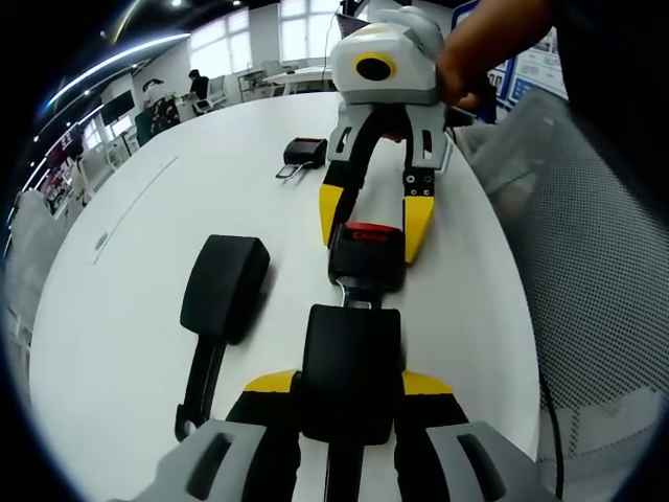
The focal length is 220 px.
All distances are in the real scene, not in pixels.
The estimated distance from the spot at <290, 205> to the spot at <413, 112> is 139 millimeters.
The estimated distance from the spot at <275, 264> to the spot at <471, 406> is 171 millimeters.
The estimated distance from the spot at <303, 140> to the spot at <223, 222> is 142 millimeters.
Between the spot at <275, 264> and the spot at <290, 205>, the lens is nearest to the spot at <275, 264>.
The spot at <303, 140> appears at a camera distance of 242 millimeters.
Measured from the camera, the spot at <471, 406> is 101 millimeters away.
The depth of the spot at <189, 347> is 122 millimeters.
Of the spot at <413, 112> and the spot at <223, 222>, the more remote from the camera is the spot at <223, 222>.
